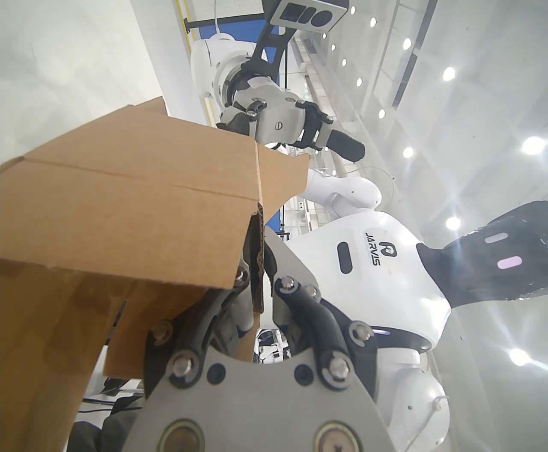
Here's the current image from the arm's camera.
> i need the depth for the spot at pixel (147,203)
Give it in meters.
Approximately 0.07 m.
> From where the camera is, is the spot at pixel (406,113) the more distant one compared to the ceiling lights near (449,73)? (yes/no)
yes
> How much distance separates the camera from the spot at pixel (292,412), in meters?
The spot at pixel (292,412) sits about 0.05 m away.
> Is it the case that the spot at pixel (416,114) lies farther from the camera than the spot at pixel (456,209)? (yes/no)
yes
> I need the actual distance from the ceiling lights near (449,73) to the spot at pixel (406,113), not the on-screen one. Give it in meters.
Around 0.99 m.
